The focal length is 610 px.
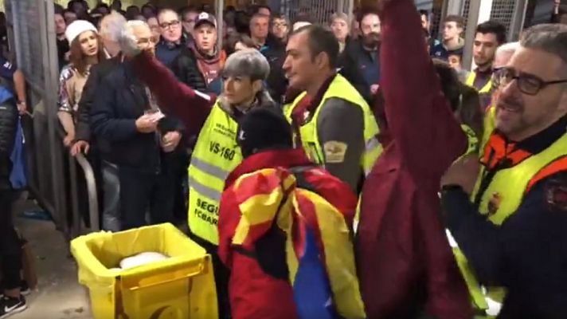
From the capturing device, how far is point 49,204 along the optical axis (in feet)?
14.2

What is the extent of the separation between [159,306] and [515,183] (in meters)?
1.15

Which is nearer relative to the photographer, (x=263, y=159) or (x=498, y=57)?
(x=263, y=159)

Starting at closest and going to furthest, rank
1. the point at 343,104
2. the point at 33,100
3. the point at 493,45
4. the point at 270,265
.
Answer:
the point at 270,265
the point at 343,104
the point at 493,45
the point at 33,100

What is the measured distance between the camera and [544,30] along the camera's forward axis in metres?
1.40

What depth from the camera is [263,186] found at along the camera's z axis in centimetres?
149

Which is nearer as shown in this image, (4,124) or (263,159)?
(263,159)

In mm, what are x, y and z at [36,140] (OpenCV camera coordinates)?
(-1771, -134, 4379)

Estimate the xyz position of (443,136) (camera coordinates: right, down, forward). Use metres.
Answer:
(0.33, -0.05, 1.24)

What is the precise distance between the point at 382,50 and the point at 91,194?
2.28 metres

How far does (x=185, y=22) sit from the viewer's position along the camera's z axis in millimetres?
5691

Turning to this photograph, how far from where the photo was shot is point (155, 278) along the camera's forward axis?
6.26ft

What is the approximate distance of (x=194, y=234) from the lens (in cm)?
254

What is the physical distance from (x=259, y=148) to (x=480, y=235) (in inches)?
24.8

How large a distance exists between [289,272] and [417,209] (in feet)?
1.14

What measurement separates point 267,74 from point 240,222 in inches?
46.4

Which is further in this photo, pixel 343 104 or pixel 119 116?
pixel 119 116

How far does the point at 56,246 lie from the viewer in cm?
395

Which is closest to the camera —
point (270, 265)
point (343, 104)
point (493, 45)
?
point (270, 265)

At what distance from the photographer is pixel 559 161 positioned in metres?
1.29

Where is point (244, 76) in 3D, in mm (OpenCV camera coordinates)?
(-155, -324, 2402)

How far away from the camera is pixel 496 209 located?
1.40 m

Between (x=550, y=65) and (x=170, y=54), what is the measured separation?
141 inches
